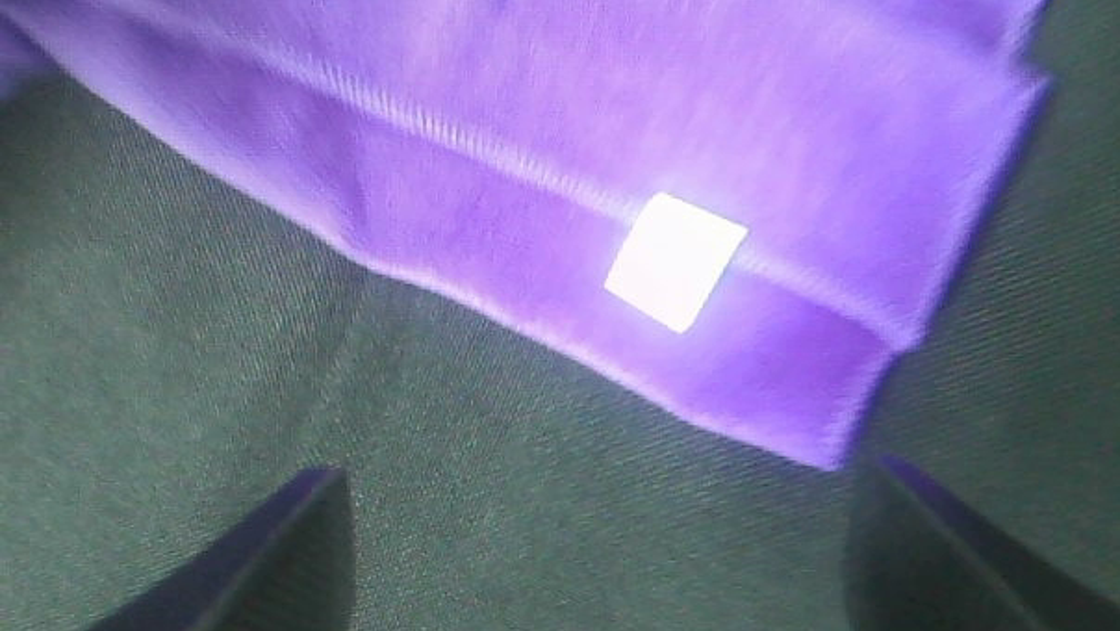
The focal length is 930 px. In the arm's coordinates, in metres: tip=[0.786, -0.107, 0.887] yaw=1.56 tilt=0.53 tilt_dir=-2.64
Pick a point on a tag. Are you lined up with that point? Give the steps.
Tag: pixel (677, 249)
Where the gripper would land: (724, 449)
Offset right in the picture ≈ -0.010 m
Offset up in the picture ≈ 0.054 m
Picture right, in the arm's axes = (cos(yaw), sin(yaw)) = (cos(1.56), sin(1.56)) = (0.011, 1.000)
Picture up, in the arm's axes = (-sin(yaw), cos(yaw)) = (-1.000, 0.011)
Move = offset right * picture right + offset up * picture up = -0.010 * (0.011, 1.000) + 0.054 * (-1.000, 0.011) = (-0.054, -0.009) m
Goal = tip + move = (0.786, -0.107) + (-0.054, -0.009) = (0.732, -0.116) m
Distance to move = sqrt((-0.054)^2 + (-0.009)^2) = 0.055 m
Lined up (within 0.02 m)? 0.055 >= 0.02, so no
